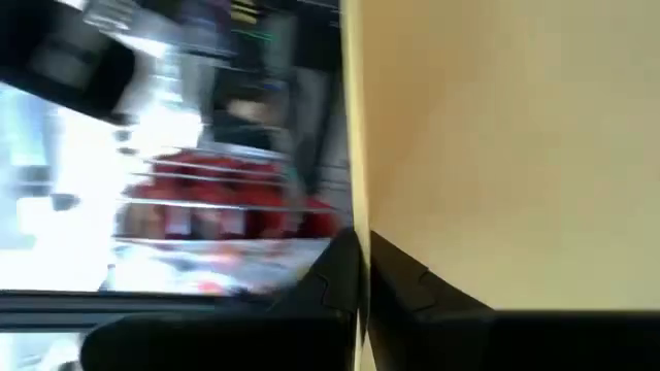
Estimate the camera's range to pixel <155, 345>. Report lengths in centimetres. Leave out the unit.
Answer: 3.5
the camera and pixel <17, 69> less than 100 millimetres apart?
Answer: no
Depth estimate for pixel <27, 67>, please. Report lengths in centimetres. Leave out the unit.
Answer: 14.4
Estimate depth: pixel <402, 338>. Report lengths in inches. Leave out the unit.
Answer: 2.5
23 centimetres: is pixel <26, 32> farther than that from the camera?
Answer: no
